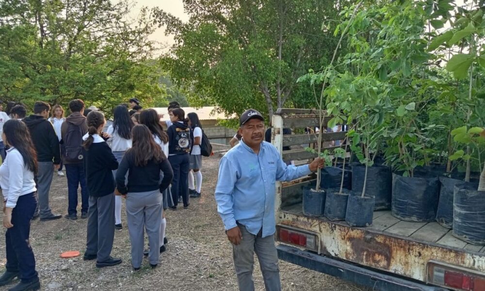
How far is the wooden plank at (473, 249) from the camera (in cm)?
264.6
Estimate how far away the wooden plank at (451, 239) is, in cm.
277.3
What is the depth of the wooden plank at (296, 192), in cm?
382.6
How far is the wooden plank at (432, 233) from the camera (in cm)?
300.0
